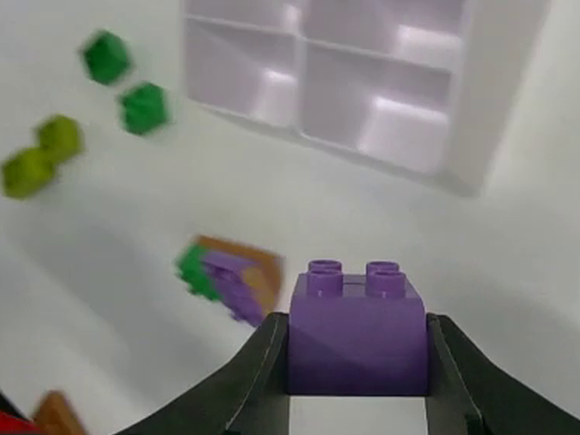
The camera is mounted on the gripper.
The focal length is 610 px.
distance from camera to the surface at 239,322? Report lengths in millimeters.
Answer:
431 millimeters.
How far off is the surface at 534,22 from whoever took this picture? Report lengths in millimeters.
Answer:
332 millimeters.
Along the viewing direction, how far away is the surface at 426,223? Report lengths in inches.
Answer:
14.5 inches.
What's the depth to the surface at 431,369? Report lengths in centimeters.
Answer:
12.5 centimeters.
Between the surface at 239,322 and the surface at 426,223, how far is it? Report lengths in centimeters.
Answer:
15.2 centimeters.
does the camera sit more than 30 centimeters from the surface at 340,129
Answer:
Yes.
